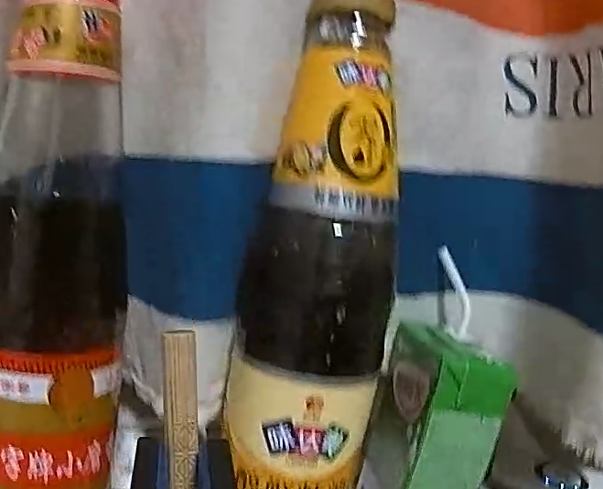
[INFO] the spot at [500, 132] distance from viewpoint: 28 centimetres
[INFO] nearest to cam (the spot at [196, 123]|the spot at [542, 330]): The spot at [196, 123]
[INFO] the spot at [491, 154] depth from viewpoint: 28 centimetres
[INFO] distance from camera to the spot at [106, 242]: 18 centimetres
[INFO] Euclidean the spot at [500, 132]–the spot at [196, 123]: 16 centimetres
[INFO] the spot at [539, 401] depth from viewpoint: 27 centimetres
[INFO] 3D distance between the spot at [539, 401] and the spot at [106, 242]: 22 centimetres
